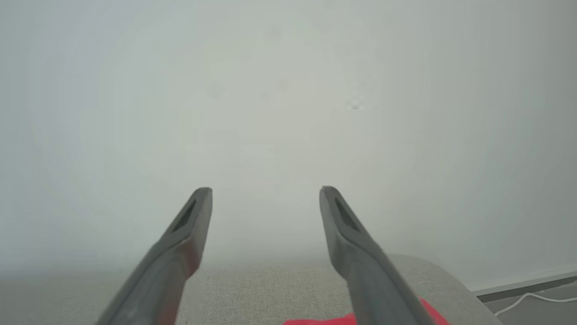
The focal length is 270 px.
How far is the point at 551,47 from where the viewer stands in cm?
43.6

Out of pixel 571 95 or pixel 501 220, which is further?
pixel 501 220

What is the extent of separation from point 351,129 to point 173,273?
39.7 centimetres

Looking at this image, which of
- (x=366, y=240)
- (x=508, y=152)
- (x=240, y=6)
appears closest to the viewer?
(x=366, y=240)

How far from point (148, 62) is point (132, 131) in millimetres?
100

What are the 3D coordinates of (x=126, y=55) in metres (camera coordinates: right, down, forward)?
(-0.216, -0.143, 0.363)

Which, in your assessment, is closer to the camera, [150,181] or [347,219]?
[347,219]

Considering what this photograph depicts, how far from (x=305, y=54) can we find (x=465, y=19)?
0.772 ft

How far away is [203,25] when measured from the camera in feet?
1.204

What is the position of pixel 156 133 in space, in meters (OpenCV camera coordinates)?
(-0.195, -0.043, 0.396)

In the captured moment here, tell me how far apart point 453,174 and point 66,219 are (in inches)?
25.84

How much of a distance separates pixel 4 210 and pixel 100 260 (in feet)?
0.546

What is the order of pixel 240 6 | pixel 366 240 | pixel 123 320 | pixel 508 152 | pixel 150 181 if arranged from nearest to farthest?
pixel 123 320
pixel 366 240
pixel 240 6
pixel 150 181
pixel 508 152

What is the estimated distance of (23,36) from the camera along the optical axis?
33.6cm

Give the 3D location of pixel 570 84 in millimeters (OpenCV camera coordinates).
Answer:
(461, -129, 460)

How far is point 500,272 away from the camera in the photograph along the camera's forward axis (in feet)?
1.957

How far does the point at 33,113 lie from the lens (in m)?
0.362

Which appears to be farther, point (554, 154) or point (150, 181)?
point (554, 154)

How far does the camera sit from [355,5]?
1.269 ft

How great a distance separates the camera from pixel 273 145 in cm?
42.7

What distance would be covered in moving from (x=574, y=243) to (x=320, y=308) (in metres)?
0.661

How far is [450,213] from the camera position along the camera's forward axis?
51.0 centimetres

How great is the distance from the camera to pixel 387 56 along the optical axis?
41.1cm
